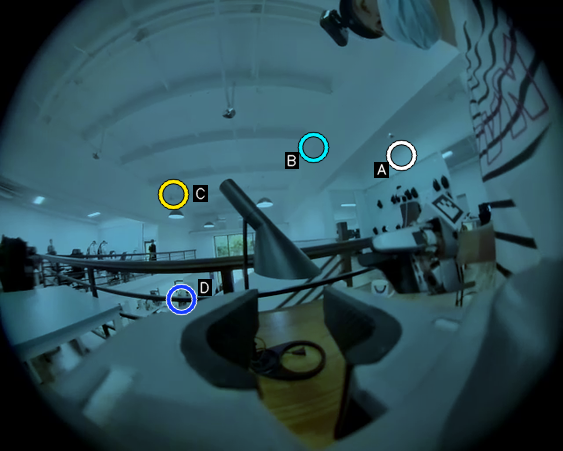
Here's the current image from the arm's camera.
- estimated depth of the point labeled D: 0.68 meters
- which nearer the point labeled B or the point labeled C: the point labeled B
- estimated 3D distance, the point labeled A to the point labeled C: 8.01 meters
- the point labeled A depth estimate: 2.55 meters
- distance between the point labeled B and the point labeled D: 4.05 meters
